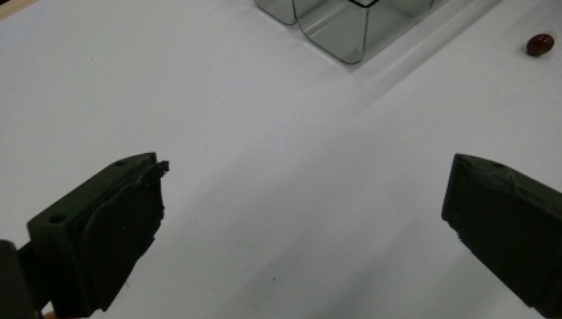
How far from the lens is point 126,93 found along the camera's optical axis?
203 mm

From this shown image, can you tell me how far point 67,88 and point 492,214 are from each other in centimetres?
26.9

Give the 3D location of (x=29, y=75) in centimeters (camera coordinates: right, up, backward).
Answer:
(-20.5, 6.9, -23.3)

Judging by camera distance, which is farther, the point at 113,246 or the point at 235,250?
the point at 235,250

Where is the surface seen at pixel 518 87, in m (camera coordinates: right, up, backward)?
(0.130, 0.039, -0.155)

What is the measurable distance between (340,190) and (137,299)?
4.26 inches

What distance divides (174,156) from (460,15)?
0.673 feet

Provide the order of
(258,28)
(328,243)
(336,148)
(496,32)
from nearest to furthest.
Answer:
(328,243)
(336,148)
(496,32)
(258,28)

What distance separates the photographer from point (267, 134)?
6.54 inches

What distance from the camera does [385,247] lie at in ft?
0.414

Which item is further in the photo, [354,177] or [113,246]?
[354,177]

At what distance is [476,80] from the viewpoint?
0.532 ft

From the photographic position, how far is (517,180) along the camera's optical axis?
6.5 cm

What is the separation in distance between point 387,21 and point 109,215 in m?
0.164

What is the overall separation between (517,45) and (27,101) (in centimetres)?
33.8

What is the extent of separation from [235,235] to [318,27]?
14.7cm

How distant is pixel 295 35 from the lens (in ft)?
0.675

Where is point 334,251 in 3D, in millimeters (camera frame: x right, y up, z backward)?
(24, -41, -129)

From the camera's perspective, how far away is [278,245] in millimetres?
134

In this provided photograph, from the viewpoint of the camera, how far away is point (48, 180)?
0.176m

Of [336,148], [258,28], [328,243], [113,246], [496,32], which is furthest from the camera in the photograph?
[258,28]

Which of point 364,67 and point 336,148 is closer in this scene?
point 336,148

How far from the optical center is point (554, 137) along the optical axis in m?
0.139
